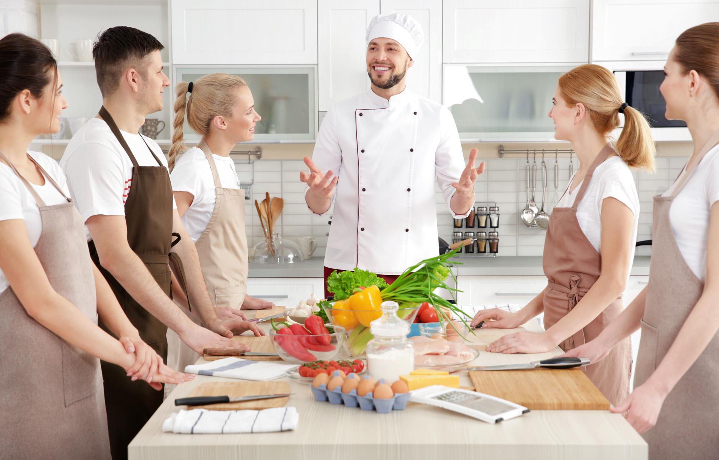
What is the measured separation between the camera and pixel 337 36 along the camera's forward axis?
3461mm

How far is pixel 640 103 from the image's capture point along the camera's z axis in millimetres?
3422

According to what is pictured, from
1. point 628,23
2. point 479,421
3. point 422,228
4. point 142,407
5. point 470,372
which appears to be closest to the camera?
point 479,421

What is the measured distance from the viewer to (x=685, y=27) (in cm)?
341

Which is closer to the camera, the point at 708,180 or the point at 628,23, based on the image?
the point at 708,180

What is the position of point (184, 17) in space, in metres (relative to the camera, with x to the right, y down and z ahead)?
(-0.97, -1.18, 3.44)

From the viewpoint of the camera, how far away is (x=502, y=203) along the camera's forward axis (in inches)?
156

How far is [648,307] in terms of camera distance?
143 cm

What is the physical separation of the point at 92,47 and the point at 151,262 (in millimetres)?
2303

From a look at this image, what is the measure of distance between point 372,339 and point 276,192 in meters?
2.74

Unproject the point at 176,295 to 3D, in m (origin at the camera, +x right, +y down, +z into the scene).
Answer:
(-0.58, 0.21, 1.97)

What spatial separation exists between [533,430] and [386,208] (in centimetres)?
151

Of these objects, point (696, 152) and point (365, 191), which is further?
point (365, 191)

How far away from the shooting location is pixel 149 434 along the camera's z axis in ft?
3.30

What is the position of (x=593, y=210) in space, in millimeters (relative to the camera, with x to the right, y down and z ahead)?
(676, -56, 1784)

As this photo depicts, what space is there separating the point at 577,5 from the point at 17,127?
302cm

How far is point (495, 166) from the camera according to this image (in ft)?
12.9

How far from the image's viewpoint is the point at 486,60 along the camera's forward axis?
11.4ft

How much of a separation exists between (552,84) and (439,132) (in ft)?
4.40

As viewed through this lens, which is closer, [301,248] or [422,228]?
[422,228]

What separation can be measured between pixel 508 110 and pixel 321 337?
8.43 feet

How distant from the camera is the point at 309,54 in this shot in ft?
11.4

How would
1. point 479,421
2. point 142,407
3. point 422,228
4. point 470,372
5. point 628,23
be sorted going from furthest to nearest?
point 628,23 → point 422,228 → point 142,407 → point 470,372 → point 479,421
